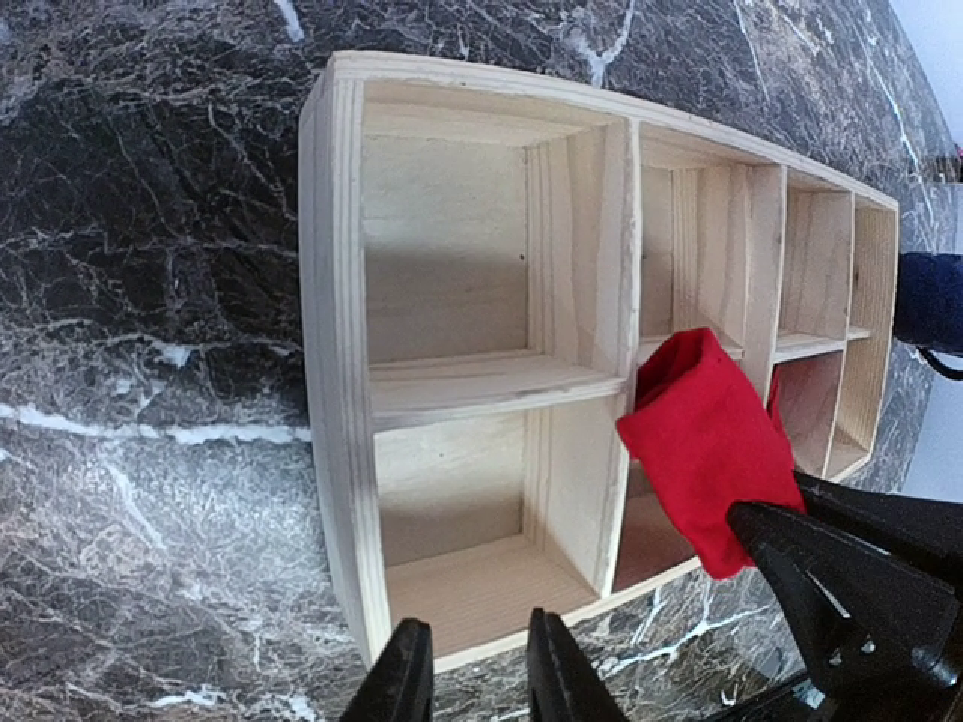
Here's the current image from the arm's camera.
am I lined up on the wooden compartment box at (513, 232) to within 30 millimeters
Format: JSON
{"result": false}

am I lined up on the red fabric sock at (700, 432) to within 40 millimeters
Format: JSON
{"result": false}

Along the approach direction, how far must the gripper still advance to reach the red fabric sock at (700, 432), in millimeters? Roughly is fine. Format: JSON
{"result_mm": 47}

